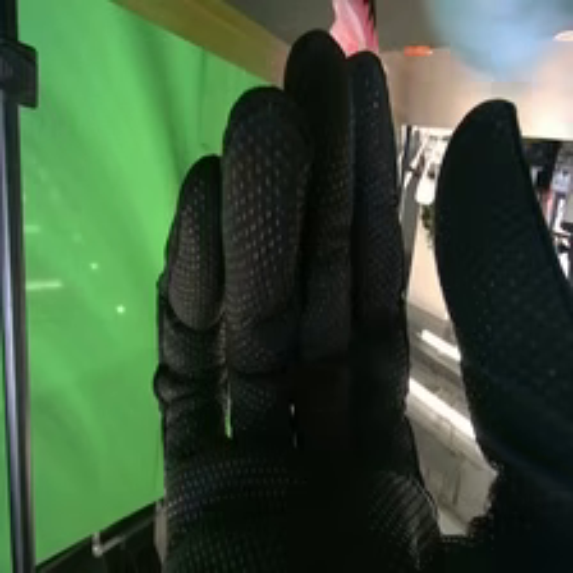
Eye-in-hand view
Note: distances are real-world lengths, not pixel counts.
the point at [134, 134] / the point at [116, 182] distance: 11.4 cm
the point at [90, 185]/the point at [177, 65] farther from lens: The point at [177, 65]
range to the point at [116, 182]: 98.9 cm
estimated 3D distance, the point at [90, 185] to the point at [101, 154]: 6.5 cm
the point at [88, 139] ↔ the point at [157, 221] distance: 27.7 cm
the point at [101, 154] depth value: 93.8 cm
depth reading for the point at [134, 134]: 101.0 cm
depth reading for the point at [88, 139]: 90.3 cm
